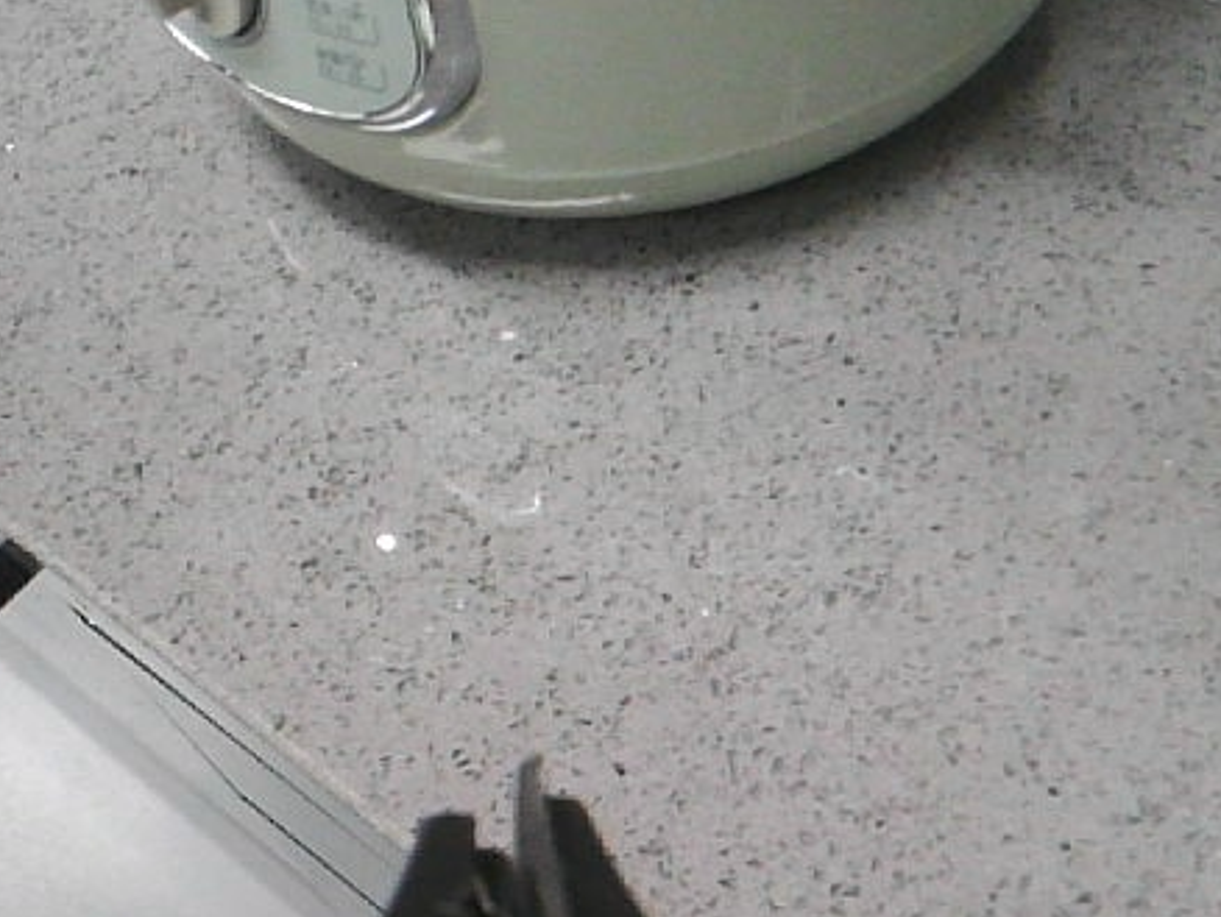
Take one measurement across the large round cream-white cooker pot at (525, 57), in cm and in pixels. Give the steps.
Real size ~ 18.0 cm
Opposite edges: (204, 58), (982, 58)
Size in the image = 982 - 204 = 778 px
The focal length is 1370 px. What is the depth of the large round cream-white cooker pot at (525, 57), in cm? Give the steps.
Distance from the camera = focal length * real size / size in the image = 1370 * 18.0 / 778 = 31.7 cm
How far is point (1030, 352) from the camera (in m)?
0.313
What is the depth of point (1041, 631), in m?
0.278
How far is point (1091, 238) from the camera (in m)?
0.326
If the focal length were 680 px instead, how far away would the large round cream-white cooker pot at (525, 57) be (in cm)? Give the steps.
Distance from the camera = focal length * real size / size in the image = 680 * 18.0 / 778 = 15.7 cm
